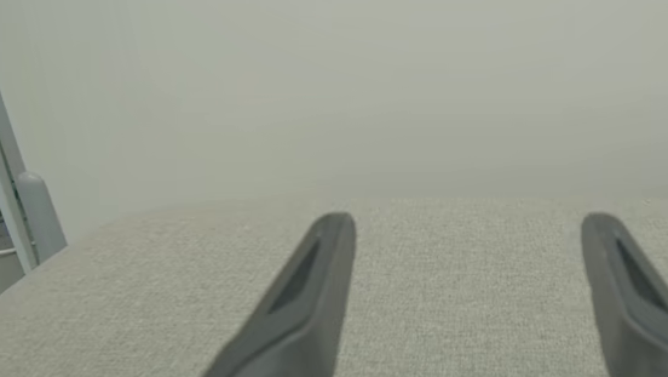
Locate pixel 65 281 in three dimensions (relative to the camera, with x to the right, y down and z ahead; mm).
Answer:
(-175, 63, 453)

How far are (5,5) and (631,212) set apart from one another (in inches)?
32.30

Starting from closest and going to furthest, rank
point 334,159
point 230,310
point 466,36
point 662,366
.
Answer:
point 662,366 < point 230,310 < point 466,36 < point 334,159

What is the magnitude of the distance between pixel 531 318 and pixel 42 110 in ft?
2.66

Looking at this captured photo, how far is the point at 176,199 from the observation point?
927mm

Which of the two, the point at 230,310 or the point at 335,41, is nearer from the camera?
the point at 230,310

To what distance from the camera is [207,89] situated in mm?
835

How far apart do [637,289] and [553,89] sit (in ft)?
2.17

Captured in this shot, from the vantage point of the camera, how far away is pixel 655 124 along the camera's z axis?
2.179 feet

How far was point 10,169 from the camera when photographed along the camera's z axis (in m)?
1.02

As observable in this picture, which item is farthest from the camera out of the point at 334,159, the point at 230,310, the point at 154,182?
the point at 154,182

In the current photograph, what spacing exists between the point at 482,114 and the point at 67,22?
0.54 metres

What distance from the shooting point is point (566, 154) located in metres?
0.72

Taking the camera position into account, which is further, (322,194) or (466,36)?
(322,194)

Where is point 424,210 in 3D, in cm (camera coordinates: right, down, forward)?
(7.2, 1.8, 46.6)

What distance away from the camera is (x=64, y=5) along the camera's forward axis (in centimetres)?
84.3

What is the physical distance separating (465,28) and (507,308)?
1.491ft

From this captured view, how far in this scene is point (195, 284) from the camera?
0.41 m

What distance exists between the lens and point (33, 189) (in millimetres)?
998

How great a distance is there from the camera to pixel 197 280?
412 millimetres

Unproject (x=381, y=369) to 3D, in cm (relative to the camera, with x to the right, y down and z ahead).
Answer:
(2.4, 9.0, 29.9)

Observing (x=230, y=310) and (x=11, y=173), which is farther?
(x=11, y=173)

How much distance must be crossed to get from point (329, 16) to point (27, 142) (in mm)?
496
